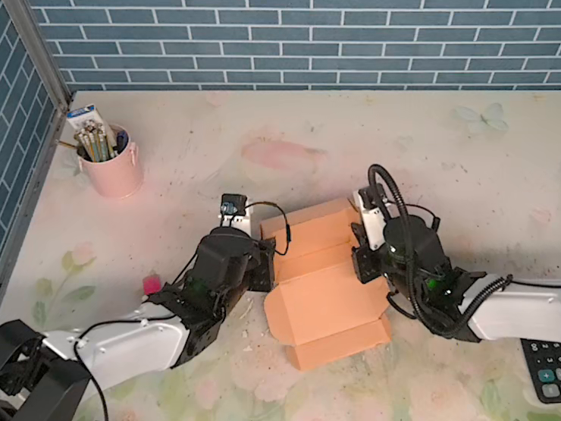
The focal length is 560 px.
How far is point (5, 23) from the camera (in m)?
1.067
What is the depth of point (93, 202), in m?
1.067
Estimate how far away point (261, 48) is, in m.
1.173
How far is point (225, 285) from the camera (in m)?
0.704
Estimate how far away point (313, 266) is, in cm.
92.7
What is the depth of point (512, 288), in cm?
61.8
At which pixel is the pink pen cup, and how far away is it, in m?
(125, 171), 1.012 m
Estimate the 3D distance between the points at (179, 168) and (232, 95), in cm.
22.7
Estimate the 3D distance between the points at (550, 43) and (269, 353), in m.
0.838
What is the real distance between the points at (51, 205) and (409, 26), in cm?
78.9
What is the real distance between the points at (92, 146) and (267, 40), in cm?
41.7
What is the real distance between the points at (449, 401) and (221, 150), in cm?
62.1
